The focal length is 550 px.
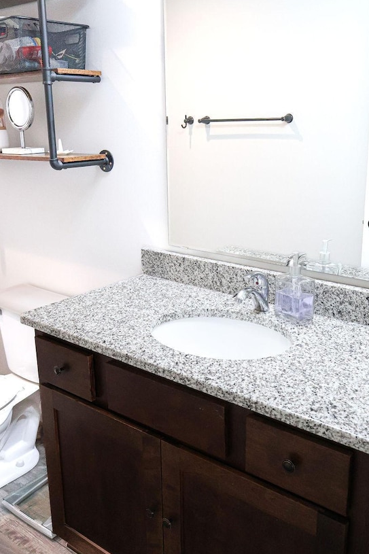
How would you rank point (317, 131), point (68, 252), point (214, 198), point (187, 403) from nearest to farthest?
point (187, 403)
point (317, 131)
point (214, 198)
point (68, 252)

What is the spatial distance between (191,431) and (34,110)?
1520mm

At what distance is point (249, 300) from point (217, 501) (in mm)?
605

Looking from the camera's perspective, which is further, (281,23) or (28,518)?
(28,518)

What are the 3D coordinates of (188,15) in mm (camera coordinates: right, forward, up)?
(13, 1666, 805)

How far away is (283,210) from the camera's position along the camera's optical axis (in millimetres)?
1617

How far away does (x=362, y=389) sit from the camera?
3.73ft

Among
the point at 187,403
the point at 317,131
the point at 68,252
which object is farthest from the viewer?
the point at 68,252

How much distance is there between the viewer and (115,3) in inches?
71.7

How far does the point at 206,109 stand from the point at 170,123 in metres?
0.15

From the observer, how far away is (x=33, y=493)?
7.29 feet

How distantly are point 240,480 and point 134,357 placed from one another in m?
0.37

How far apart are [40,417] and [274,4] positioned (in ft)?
6.44

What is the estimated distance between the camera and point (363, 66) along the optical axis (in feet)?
4.51

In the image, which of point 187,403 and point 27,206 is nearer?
point 187,403

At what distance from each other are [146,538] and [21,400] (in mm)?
1024

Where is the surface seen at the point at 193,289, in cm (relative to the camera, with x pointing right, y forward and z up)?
(3, 182, -4)

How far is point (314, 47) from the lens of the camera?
1.45m

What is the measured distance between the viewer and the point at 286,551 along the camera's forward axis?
1.18 meters

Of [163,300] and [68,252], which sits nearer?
[163,300]

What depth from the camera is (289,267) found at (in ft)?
5.09

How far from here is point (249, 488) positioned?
1.20m

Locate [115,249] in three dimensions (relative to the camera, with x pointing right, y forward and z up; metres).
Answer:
(-0.26, 2.10, 0.11)
